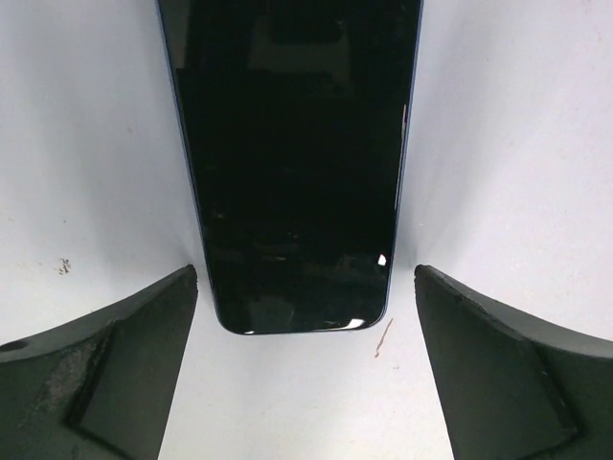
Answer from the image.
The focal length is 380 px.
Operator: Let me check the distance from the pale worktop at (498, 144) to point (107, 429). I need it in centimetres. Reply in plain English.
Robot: Around 14.2 centimetres.
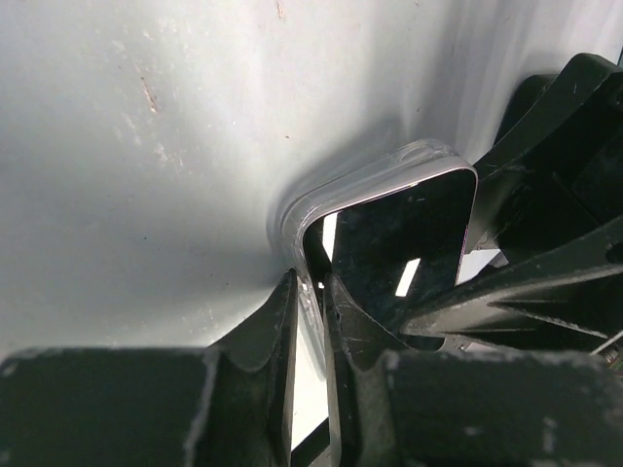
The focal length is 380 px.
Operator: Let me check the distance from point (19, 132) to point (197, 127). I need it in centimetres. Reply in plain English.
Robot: Around 3.7 centimetres.
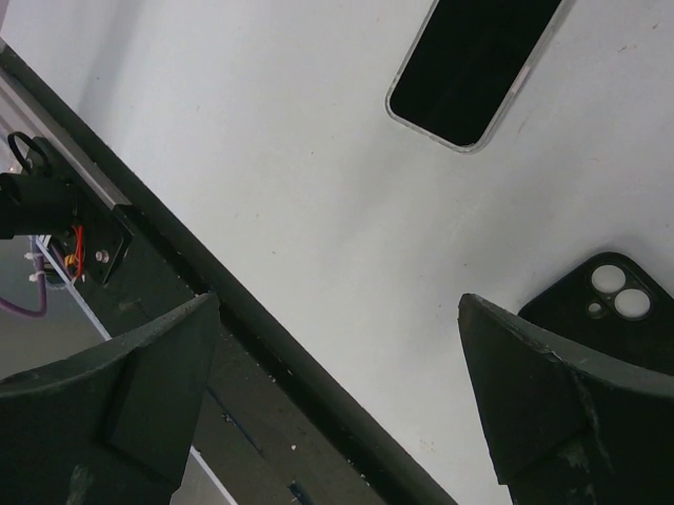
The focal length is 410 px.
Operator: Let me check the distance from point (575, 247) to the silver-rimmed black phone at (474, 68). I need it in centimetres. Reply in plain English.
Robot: Around 12.5 centimetres.
